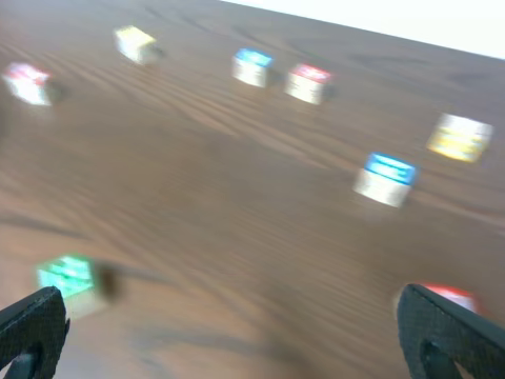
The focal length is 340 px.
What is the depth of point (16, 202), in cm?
32.2
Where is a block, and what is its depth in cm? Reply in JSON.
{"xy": [387, 177], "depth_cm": 29.7}
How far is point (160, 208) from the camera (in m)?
0.315
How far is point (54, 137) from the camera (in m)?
0.384
